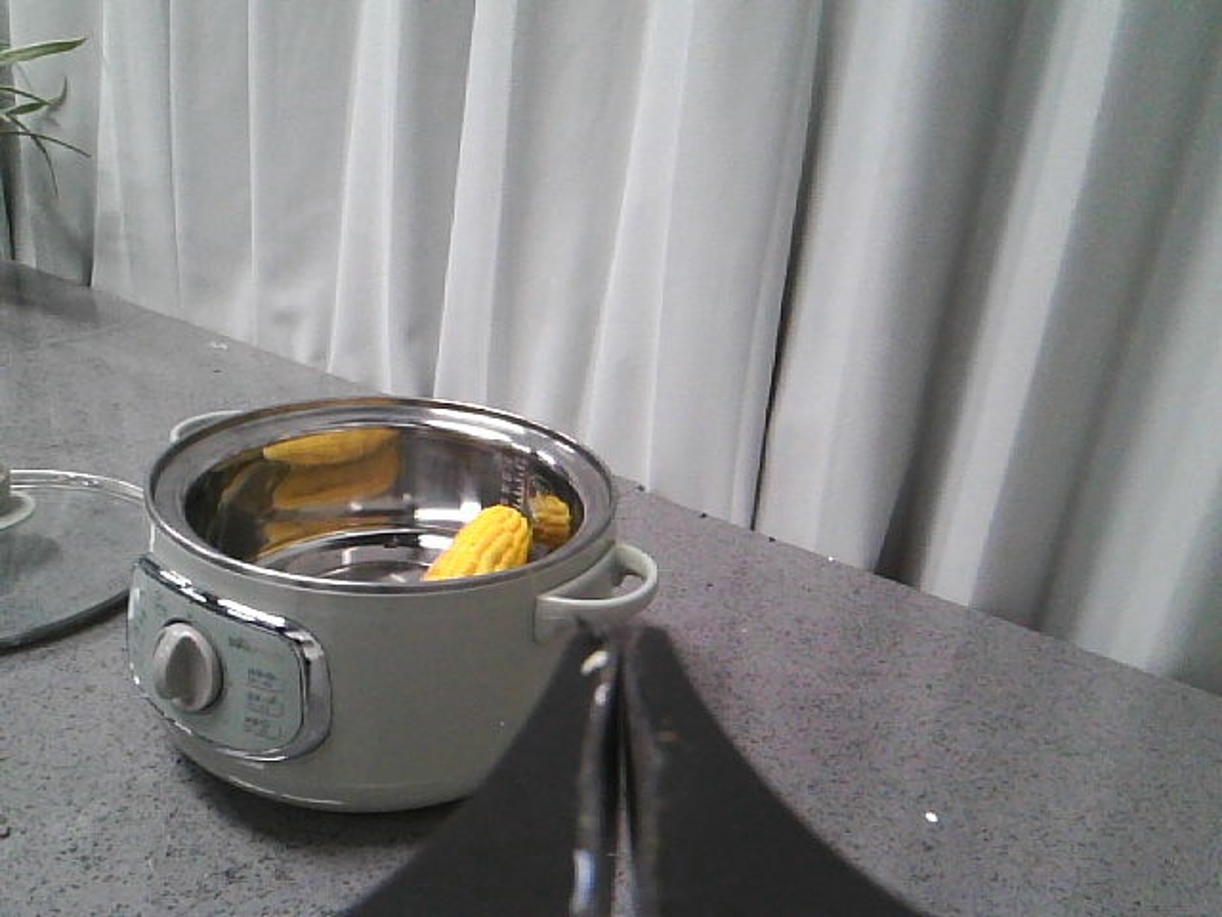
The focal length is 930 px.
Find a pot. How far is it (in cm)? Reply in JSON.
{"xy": [329, 679], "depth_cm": 40.0}
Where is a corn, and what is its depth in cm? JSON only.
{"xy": [493, 543], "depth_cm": 53.2}
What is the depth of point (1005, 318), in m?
0.677
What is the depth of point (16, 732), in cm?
47.5
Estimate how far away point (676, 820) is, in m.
0.074
